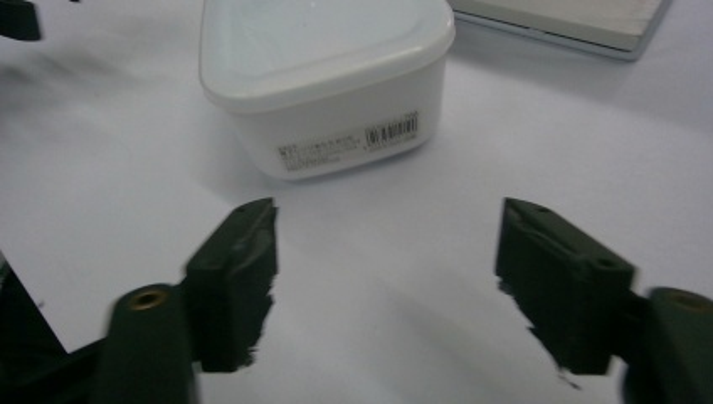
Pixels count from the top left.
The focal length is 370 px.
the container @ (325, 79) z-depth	142 millimeters.
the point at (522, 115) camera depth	202 millimeters.
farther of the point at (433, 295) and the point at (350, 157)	The point at (350, 157).
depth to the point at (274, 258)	91 millimeters.
